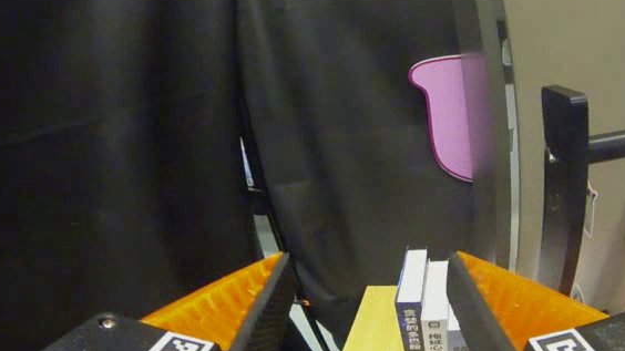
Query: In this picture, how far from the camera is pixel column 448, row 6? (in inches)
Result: About 21.2 in
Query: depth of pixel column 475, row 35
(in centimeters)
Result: About 28.8 cm
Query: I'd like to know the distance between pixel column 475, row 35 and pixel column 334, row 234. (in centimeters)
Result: About 60.7 cm
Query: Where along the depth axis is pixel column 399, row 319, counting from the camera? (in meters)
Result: About 0.483 m
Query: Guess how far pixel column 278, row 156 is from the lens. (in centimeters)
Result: About 71.9 cm
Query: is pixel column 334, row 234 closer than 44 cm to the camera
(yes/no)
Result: No
